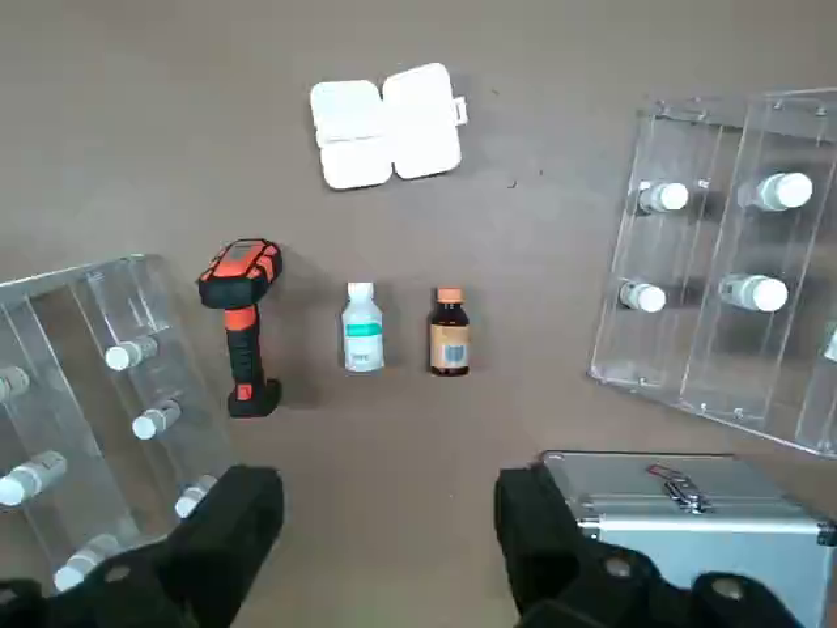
How long is the brown medicine bottle @ (449, 332)? Roughly is fine. Use a full sentence. -> The longest side of the brown medicine bottle @ (449, 332) is approximately 98 millimetres.
How far should the jaws open to grab the brown medicine bottle @ (449, 332)? Roughly is fine. Use a full sentence. -> The real-world width of the brown medicine bottle @ (449, 332) is close to 46 millimetres.
How far away from the viewer does the white medicine bottle @ (362, 327) sit? Roughly is fine. Use a full sentence. -> The white medicine bottle @ (362, 327) has a depth from the camera of 561 millimetres.
Need depth of the brown medicine bottle @ (449, 332) from the camera. Roughly is fine. Use a full sentence. -> The camera's distance to the brown medicine bottle @ (449, 332) comes out to 562 millimetres.
